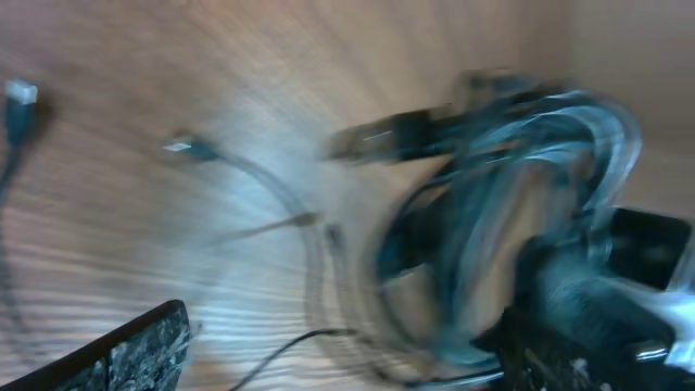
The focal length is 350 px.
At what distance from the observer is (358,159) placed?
33.0cm

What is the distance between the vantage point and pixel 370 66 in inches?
11.50

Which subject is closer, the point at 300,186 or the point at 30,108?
the point at 30,108

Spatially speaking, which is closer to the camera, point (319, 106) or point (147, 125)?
point (147, 125)

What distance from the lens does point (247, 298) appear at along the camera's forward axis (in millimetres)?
298

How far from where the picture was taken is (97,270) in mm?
202

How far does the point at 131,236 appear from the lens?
0.683 ft

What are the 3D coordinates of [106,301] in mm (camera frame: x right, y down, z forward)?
(-148, 64, 213)

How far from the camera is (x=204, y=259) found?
251mm

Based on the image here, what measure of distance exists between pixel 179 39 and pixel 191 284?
16.2cm

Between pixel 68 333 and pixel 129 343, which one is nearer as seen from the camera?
pixel 129 343

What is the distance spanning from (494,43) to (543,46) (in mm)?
166

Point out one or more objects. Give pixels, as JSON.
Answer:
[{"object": "cables", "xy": [510, 186]}]

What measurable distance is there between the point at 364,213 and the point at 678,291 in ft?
0.818

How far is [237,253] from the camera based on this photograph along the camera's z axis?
0.271m

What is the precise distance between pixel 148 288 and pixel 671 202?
0.907 metres

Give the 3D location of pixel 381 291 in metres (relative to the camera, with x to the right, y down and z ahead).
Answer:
(0.045, 0.128, 0.474)

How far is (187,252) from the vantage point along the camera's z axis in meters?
0.239
